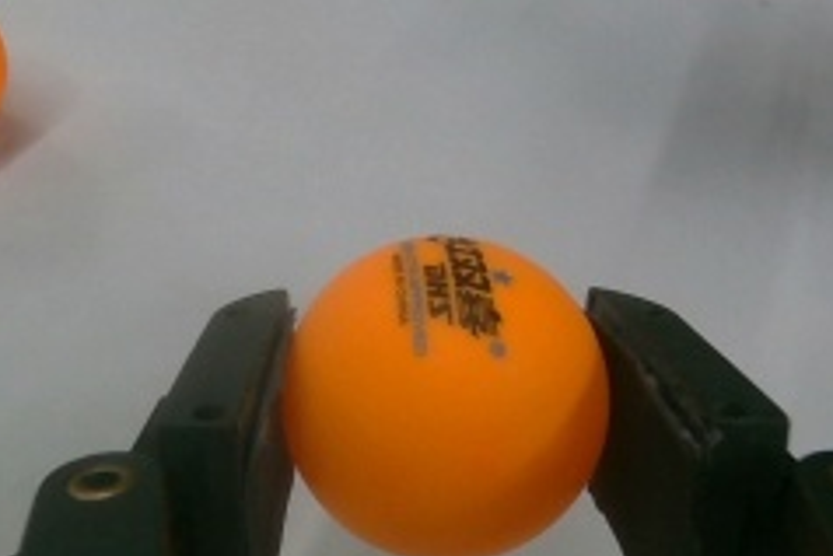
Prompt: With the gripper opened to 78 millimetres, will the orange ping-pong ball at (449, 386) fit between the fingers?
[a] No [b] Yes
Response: [b]

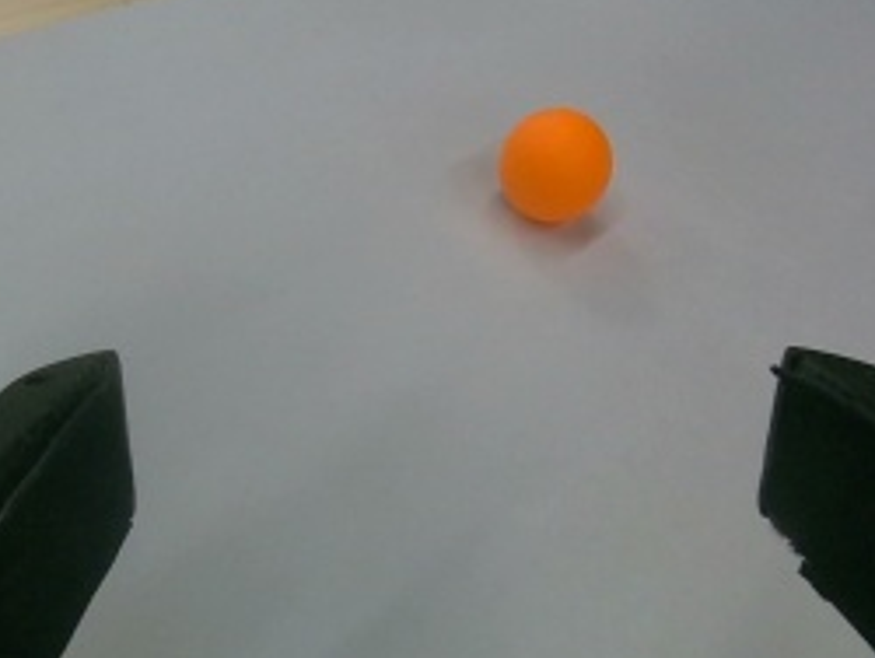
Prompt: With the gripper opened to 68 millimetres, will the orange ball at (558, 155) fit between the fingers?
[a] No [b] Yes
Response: [b]

